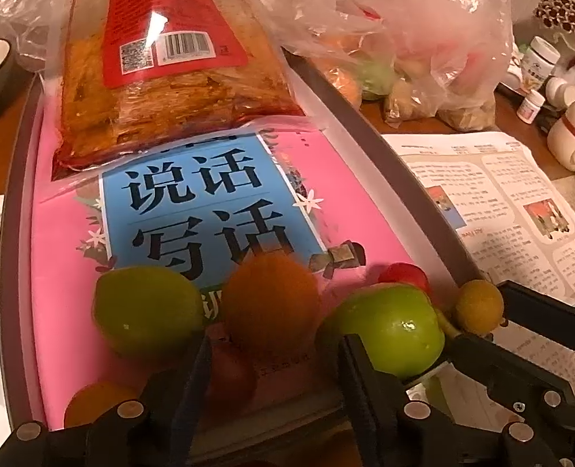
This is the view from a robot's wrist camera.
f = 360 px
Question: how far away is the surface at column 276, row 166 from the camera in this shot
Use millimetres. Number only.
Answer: 228

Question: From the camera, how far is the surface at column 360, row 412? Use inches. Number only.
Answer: 3.1

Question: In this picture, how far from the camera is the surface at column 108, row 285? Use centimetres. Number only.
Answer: 12.7

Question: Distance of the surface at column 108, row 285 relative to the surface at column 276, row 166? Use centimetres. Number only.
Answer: 13.5

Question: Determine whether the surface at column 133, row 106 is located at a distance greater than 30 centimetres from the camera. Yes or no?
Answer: No.

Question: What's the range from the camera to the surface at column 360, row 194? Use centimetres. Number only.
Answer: 22.7

